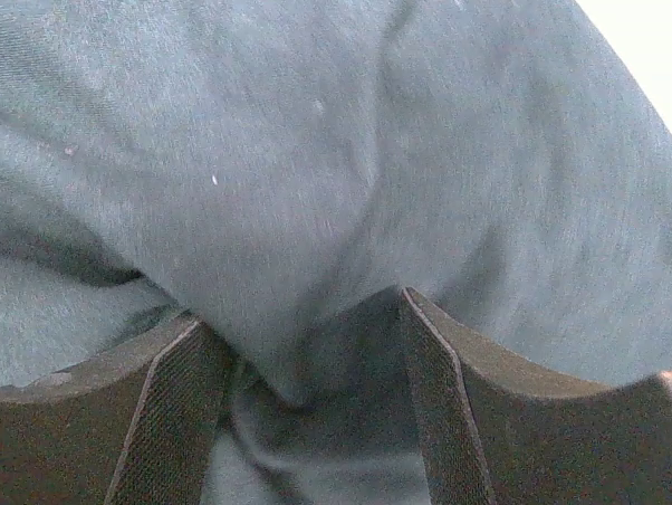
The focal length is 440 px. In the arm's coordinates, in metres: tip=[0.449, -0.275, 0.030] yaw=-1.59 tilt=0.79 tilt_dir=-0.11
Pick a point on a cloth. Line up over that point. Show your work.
Cloth: pixel (287, 146)
Spot straight below the gripper: (316, 290)
Offset right in the picture ≈ -0.009 m
Offset up in the picture ≈ 0.048 m
Picture right, in the arm's axes = (cos(yaw), sin(yaw)) = (cos(-1.59), sin(-1.59)) = (-0.019, -1.000)
Picture up, in the arm's axes = (-sin(yaw), cos(yaw)) = (1.000, -0.019)
Move = offset right × picture right + offset up × picture up = -0.009 × (-0.019, -1.000) + 0.048 × (1.000, -0.019) = (0.048, 0.008) m
Target = tip + move = (0.449, -0.275) + (0.048, 0.008) = (0.497, -0.267) m
Distance to move = √(0.048² + 0.008²) = 0.049 m
Lined up already (within 0.02 m)? 0.049 ≥ 0.02, so no
